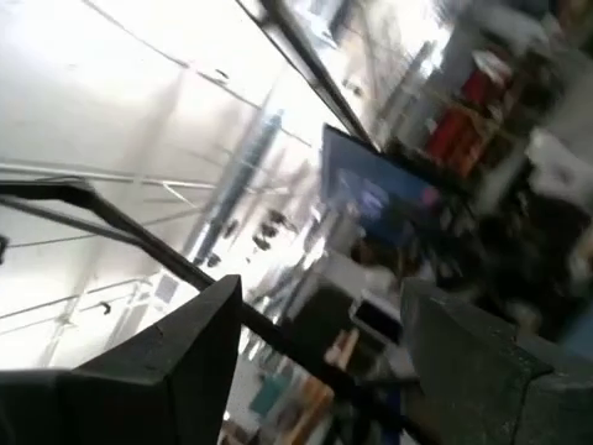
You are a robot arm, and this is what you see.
(1) Where along the depth axis is the spot at (386, 160), counting from the camera? In cm, please. Return JSON.
Solution: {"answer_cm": 114.0}
(2) Judge whether the spot at (187, 407) lies more than 10 cm away from the camera. Return JSON.
Solution: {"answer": false}
(3) Next: the spot at (542, 367) or the spot at (591, 328), which is closer to the camera? Return JSON.
Solution: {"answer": "spot at (542, 367)"}
(4) Distance from the spot at (591, 328) to the spot at (187, 407)? In cm, please. Return JSON.
Solution: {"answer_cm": 77.0}
(5) From the spot at (256, 413), how far is the spot at (542, 367)? In cm, please. Return JSON.
Solution: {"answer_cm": 257.6}
(6) Between the spot at (458, 428) and the spot at (386, 160), how far is it? In cm, please. Return JSON.
Solution: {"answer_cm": 110.5}
(7) From the camera, how far is the spot at (151, 303)? In cm, please. Return JSON.
Solution: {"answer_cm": 344.0}
